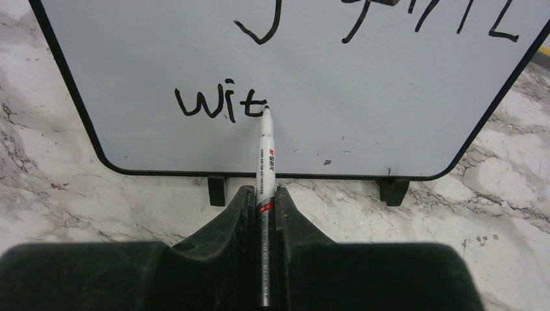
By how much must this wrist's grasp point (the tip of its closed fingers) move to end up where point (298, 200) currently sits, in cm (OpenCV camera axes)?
(2.6, 2.1, 11.4)

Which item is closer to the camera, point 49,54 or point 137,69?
point 137,69

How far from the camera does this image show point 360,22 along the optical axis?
6.40 inches

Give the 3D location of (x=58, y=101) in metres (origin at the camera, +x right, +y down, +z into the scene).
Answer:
(-0.203, -0.052, 0.260)

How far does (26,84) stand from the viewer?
0.260m

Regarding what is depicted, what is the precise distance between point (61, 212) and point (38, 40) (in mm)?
172

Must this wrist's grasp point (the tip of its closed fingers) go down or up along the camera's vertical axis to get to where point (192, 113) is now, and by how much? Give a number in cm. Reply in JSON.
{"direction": "up", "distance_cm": 5.0}

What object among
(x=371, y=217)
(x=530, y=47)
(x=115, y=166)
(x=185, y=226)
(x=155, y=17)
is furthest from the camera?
(x=371, y=217)

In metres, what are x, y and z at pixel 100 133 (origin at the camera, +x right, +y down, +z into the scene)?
(-0.127, -0.017, 0.202)

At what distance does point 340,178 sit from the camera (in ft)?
0.834

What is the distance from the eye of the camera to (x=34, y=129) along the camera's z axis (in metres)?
0.250

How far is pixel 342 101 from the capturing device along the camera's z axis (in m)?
0.198

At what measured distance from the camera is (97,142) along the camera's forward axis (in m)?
0.207

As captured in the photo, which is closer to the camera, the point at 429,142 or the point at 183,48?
the point at 183,48

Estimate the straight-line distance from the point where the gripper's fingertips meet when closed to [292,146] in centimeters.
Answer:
8.1

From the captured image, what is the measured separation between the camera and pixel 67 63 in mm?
167

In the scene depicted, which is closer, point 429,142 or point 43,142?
point 429,142

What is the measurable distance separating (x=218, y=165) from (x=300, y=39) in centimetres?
11.8

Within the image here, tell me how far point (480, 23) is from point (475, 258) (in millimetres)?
217

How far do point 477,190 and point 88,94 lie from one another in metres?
0.355

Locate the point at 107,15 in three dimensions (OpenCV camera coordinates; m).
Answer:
(-0.092, -0.077, 0.151)

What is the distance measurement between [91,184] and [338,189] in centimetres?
22.3

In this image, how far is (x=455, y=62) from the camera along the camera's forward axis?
0.183 meters

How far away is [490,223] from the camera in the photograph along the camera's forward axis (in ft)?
0.920

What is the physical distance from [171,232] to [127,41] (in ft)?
0.510

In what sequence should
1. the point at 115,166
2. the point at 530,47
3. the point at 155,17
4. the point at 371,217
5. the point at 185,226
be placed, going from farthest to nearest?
the point at 371,217 → the point at 185,226 → the point at 115,166 → the point at 530,47 → the point at 155,17

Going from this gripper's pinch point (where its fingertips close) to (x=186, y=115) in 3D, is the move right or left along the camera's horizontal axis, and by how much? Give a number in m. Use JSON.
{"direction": "left", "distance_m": 0.058}
